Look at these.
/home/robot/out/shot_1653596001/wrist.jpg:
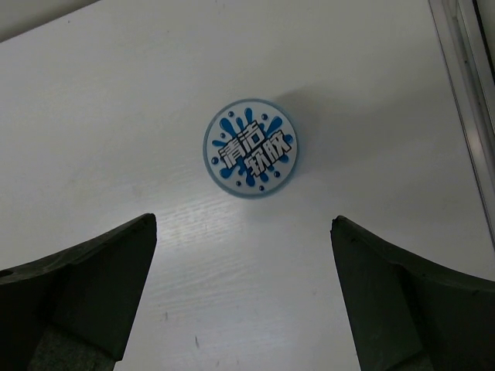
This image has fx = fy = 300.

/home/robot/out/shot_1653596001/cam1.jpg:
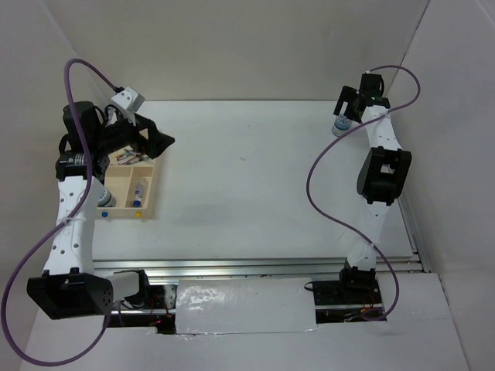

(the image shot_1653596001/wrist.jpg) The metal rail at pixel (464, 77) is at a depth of 24.0 cm.
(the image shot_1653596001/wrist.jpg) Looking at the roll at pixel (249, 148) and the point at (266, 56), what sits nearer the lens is the roll at pixel (249, 148).
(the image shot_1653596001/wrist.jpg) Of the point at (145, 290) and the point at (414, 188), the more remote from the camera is the point at (145, 290).
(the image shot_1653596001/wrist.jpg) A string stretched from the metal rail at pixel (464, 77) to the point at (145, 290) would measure 33.4 cm.
